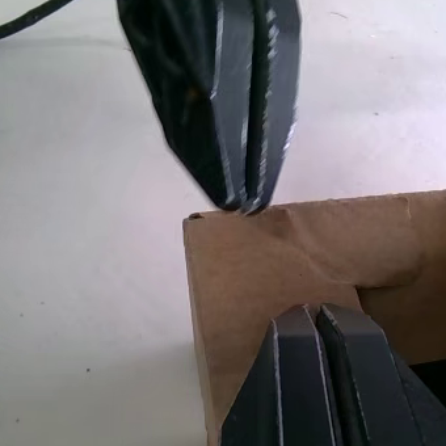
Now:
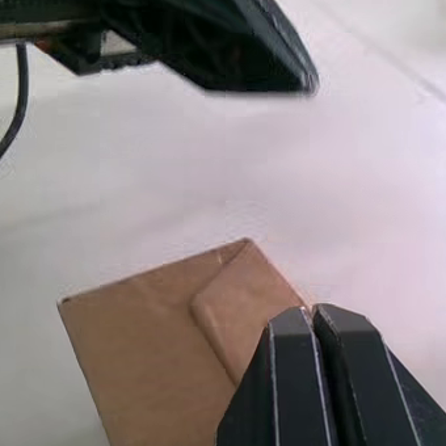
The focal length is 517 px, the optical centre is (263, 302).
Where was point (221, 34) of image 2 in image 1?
moved
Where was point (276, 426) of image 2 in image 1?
on the gripper
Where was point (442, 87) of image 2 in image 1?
out of view
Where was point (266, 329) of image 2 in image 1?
on the gripper
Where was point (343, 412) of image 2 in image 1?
on the gripper
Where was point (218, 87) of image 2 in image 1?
moved
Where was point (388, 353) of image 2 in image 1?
on the gripper
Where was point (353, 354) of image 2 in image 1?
on the gripper
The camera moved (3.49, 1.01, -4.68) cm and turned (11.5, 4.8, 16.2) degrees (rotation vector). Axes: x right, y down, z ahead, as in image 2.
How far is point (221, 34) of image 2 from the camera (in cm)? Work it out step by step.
Same point in image 1: it moved, so can't triangulate
Depth: about 12.6 cm
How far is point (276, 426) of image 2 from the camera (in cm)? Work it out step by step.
Same point in image 1: it moves with the camera, so can't triangulate
Depth: about 6.3 cm
